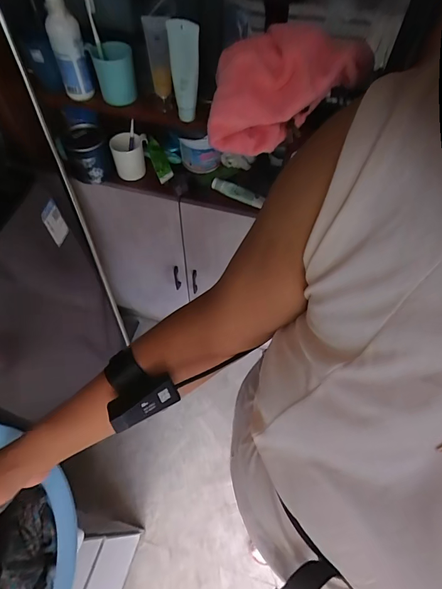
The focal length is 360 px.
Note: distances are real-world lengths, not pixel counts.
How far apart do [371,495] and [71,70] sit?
899 mm

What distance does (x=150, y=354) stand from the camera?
394mm

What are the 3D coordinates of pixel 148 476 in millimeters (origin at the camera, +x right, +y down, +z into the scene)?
(-246, 620, 1213)

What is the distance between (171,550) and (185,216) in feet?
3.482

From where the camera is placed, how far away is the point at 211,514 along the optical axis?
1209mm

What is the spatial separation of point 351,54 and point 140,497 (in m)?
1.345

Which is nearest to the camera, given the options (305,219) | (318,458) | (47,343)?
(305,219)

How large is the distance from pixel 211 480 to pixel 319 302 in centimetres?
120.1

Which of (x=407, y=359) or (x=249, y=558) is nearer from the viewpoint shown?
(x=407, y=359)

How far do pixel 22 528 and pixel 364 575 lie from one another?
16.11 inches

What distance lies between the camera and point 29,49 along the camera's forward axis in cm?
70.3

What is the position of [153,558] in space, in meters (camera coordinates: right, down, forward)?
(-0.216, 0.847, 1.145)

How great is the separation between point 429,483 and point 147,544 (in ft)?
3.973

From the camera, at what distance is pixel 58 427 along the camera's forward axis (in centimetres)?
38.1

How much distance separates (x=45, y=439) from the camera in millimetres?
376

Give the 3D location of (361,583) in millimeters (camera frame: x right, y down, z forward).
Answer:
(116, 239, 296)

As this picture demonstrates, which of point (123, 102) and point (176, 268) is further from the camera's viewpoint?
point (176, 268)

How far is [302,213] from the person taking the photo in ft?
0.802

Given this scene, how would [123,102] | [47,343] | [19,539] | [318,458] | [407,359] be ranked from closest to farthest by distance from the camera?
[407,359] < [318,458] < [19,539] < [123,102] < [47,343]

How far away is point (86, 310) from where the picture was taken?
1.473m

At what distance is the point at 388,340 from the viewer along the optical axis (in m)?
0.224

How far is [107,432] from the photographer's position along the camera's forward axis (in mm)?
411

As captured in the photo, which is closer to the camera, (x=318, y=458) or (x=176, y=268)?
(x=318, y=458)
